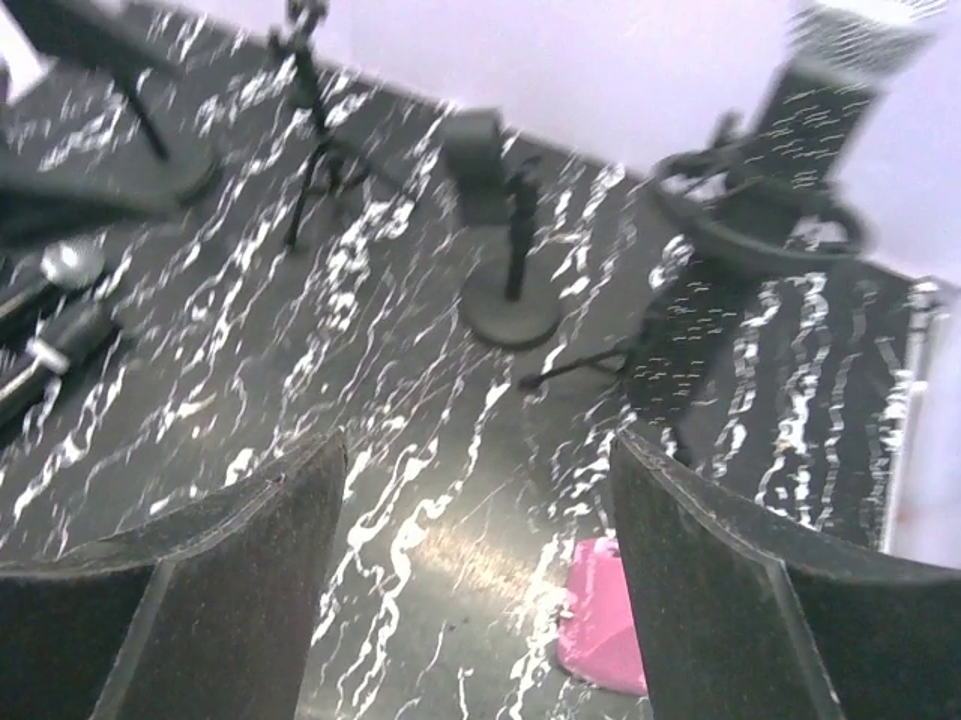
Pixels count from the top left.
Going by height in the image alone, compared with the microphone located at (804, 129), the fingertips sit lower.
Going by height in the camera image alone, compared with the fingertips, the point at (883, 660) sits lower.
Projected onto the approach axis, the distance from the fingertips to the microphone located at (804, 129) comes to 13.9cm.
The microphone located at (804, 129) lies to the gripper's right.
